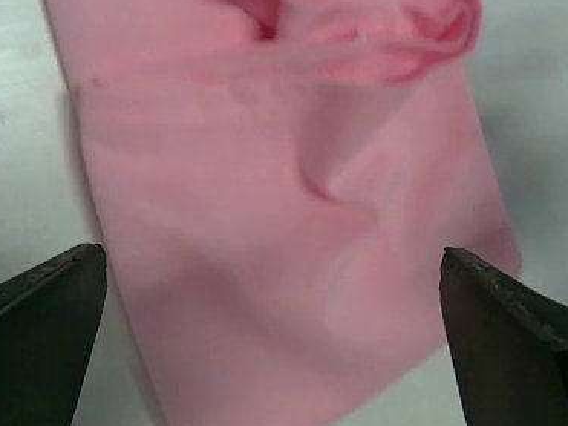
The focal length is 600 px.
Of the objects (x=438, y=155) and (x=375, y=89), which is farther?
(x=438, y=155)

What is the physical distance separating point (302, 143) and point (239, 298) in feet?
0.252

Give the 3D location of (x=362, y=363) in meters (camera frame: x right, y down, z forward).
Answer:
(0.041, 0.079, 0.318)

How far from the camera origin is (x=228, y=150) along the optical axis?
0.262m

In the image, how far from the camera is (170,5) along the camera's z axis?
24.1cm

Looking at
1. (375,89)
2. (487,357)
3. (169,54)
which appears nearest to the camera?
(487,357)

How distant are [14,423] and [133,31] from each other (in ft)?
0.550

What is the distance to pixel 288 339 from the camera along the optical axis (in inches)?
11.37

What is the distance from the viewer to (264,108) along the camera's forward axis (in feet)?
0.887

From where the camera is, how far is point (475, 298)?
0.121 metres

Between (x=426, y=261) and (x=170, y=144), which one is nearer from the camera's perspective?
(x=170, y=144)

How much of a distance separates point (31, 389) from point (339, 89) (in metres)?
0.190

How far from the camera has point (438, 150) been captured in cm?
33.6

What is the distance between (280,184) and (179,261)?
60 mm

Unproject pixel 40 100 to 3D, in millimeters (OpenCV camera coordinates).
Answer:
(-88, -41, 216)

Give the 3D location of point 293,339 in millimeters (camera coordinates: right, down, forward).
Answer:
(5, 60, 290)

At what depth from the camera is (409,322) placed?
337 millimetres

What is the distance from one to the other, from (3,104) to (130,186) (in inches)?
2.15

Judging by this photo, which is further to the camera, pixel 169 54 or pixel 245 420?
pixel 245 420

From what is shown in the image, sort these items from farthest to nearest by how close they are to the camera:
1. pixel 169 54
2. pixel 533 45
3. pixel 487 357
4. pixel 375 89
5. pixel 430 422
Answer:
pixel 533 45, pixel 430 422, pixel 375 89, pixel 169 54, pixel 487 357

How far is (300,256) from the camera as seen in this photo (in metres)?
0.289

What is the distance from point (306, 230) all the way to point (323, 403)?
89mm

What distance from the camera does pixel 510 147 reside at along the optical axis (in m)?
0.380
